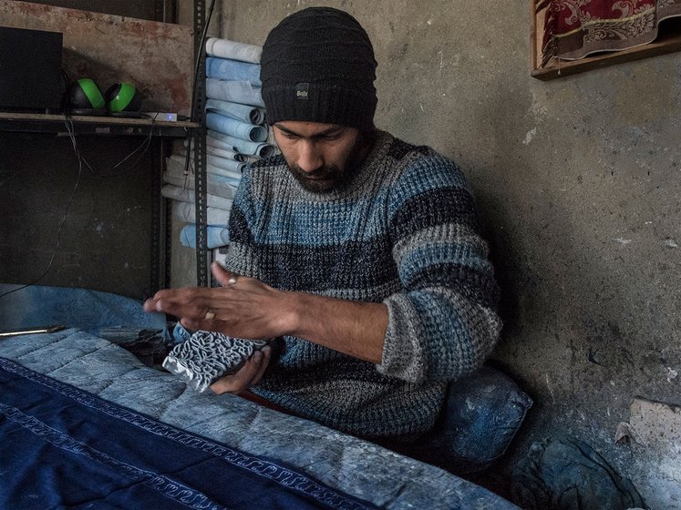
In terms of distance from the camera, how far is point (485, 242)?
4.57ft

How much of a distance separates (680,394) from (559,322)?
34 centimetres

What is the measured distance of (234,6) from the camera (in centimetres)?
353

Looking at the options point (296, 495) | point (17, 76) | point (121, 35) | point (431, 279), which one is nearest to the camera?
point (296, 495)

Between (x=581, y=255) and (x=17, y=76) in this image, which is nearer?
(x=581, y=255)

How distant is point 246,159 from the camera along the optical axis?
319 cm

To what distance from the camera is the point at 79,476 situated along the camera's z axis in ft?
3.51

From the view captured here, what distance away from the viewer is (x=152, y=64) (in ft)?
11.4

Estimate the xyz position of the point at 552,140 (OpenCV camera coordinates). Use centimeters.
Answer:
(50, -27, 155)

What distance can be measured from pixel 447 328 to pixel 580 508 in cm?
55

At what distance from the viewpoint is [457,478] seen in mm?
1078

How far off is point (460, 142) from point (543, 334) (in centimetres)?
60

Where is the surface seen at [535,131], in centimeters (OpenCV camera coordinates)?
(48, -30, 160)

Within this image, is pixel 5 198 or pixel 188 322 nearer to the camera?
pixel 188 322

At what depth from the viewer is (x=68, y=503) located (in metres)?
0.98

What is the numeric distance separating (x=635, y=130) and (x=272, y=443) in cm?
96

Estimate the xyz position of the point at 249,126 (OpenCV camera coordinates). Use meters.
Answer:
(-0.42, -0.59, 3.00)

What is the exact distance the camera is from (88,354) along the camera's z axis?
193 centimetres

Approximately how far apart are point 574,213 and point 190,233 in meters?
2.43

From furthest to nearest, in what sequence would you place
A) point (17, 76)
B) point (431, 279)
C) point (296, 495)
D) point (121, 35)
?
point (121, 35)
point (17, 76)
point (431, 279)
point (296, 495)

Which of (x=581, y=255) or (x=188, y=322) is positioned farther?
(x=581, y=255)

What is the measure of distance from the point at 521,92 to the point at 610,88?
0.28 meters

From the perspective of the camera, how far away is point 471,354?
1209mm
